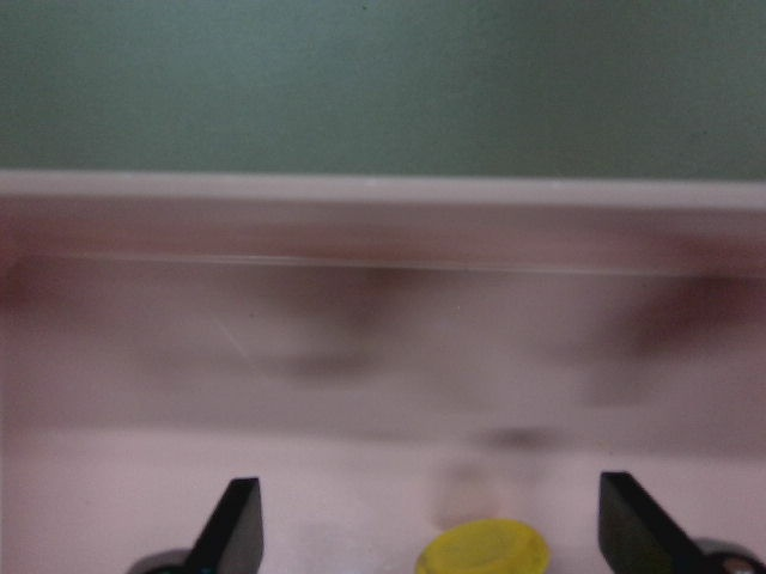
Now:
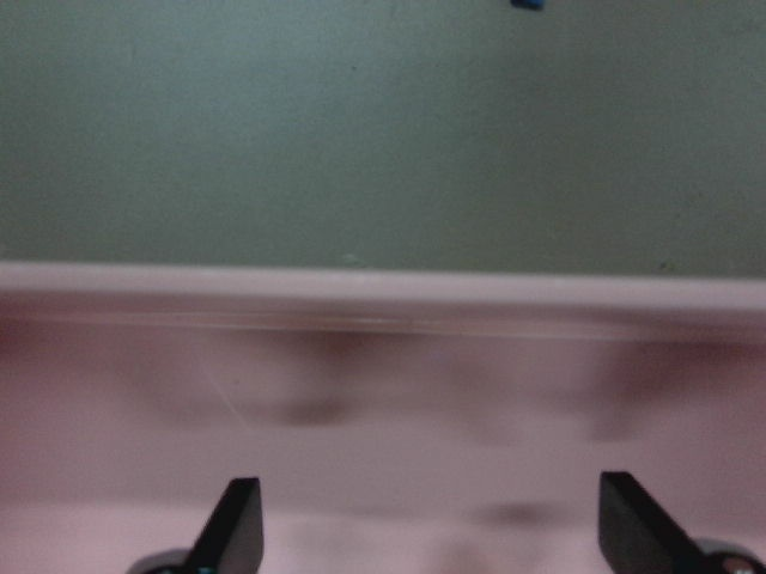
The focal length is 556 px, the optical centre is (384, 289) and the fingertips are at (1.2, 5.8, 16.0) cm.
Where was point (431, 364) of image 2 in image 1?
[436, 303]
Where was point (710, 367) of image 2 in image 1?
[718, 307]
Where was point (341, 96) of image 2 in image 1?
[351, 36]
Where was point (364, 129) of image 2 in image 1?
[374, 69]
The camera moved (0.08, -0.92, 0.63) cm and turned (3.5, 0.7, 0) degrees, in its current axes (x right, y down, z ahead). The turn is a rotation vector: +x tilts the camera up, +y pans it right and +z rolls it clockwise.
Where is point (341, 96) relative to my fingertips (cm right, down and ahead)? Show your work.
Same point in image 1: (351, 36)
Lens distortion: small
Without the rotation = (351, 36) rotated by (-3.5, -0.7, 0) degrees = (345, 76)
Shift in y = 76 - 96 = -20 px
Pixels from centre = 76 - 289 = -213 px
Depth = (focal length * move down - pixels from centre * move ahead) / shift = (556 * (-0.92) - (-213) * 0.63) / (-20) = (-511.52 - (-134.19)) / (-20) = -377.33 / (-20) = 18.9 cm
Right of the camera = (x - centre x) * depth / focal length = (341 - 384) * 18.9 / 556 = -1.5 cm
Down from the camera = (y - centre y) * depth / focal length = (96 - 289) * 18.9 / 556 = -6.6 cm
From the fingertips = (right, down, depth) - fingertips = (-1.5, -6.6, 18.9) - (1.2, 5.8, 16.0) = (-2.7, -12.4, 2.9) cm
Between the fingers? no
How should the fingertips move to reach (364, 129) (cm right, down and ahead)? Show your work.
Same point in image 1: (374, 69)
Lens distortion: small
Without the rotation = (374, 69) rotated by (-3.5, -0.7, 0) degrees = (367, 107)
Shift in y = 107 - 129 = -22 px
Pixels from centre = 107 - 289 = -182 px
Depth = (focal length * move down - pixels from centre * move ahead) / shift = (556 * (-0.92) - (-182) * 0.63) / (-22) = (-511.52 - (-114.66)) / (-22) = -396.86 / (-22) = 18.0 cm
Right of the camera = (x - centre x) * depth / focal length = (364 - 384) * 18.0 / 556 = -0.6 cm
Down from the camera = (y - centre y) * depth / focal length = (129 - 289) * 18.0 / 556 = -5.2 cm
From the fingertips = (right, down, depth) - fingertips = (-0.6, -5.2, 18.0) - (1.2, 5.8, 16.0) = (-1.8, -11.0, 2.0) cm
Between the fingers? no
